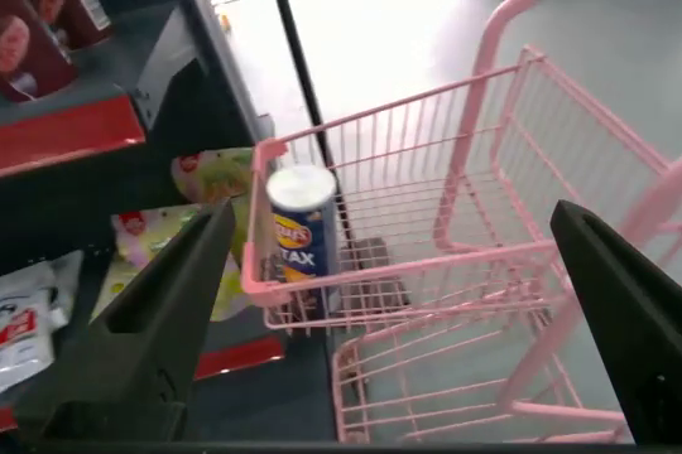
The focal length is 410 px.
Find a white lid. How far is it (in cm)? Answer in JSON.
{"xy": [301, 187], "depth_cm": 41.1}
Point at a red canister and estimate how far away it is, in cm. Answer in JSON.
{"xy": [25, 63], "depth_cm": 36.2}
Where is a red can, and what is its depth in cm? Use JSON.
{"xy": [90, 24], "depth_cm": 46.4}
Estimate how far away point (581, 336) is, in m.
1.168
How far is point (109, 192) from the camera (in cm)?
76.3
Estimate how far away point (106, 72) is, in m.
0.398
